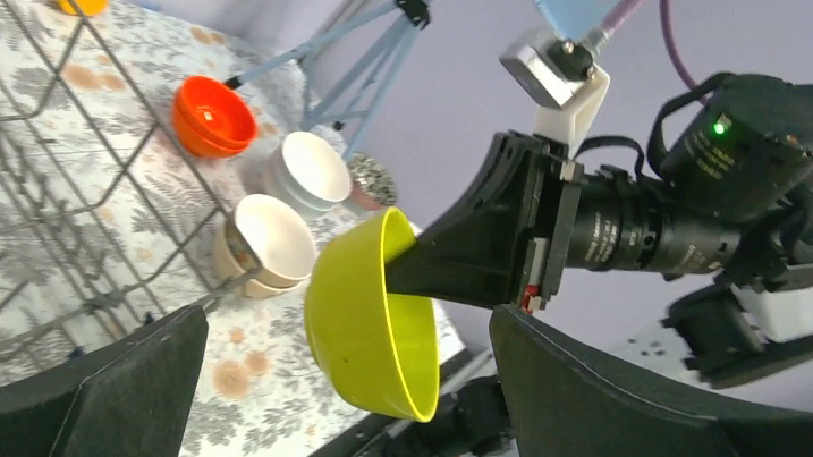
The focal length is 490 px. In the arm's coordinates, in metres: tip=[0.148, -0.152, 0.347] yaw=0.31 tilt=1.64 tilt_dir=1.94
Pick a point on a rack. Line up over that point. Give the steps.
Rack: pixel (17, 284)
Where the gripper would land: below the picture
Gap right in the picture ≈ -0.080 m
Gap up in the picture ≈ 0.179 m
Picture right, in the arm's axes = (cos(yaw), sin(yaw)) = (cos(0.31), sin(0.31)) = (0.952, 0.305)
Picture up, in the arm's axes = (-sin(yaw), cos(yaw)) = (-0.305, 0.952)
Move = gap right × picture right + gap up × picture up = -0.080 × (0.952, 0.305) + 0.179 × (-0.305, 0.952) = (-0.131, 0.146) m
New position = tip + move = (0.148, -0.152) + (-0.131, 0.146) = (0.017, -0.006) m
Length of the move = √((-0.131)² + 0.146²) = 0.196 m
Lined up to begin with (within 0.02 m)? 0.196 ≥ 0.02, so no
